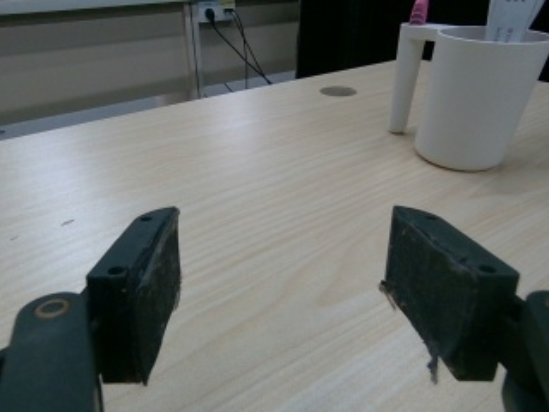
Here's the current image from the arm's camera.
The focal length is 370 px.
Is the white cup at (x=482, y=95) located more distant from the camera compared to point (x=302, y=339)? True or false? True.
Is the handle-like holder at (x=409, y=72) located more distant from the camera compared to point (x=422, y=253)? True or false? True.
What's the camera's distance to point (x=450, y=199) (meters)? Around 0.269 m.
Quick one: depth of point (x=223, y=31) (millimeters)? Around 1530 mm.
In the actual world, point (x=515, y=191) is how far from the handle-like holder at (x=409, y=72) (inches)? Around 5.2 in.
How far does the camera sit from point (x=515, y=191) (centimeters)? Around 28.0 cm.
